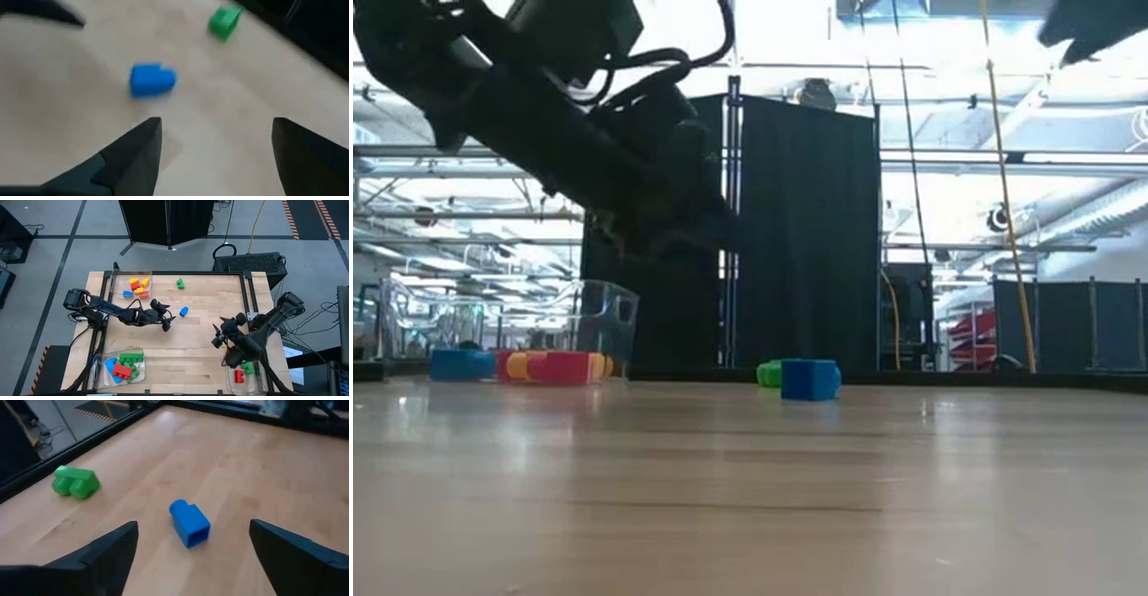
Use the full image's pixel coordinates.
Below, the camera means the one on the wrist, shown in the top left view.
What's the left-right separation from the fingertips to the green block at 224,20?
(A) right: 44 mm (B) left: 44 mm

A

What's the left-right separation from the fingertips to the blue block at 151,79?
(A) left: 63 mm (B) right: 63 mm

A

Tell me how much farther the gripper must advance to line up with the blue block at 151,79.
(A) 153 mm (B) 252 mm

B

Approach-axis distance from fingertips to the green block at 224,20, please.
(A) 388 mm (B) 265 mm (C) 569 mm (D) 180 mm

A

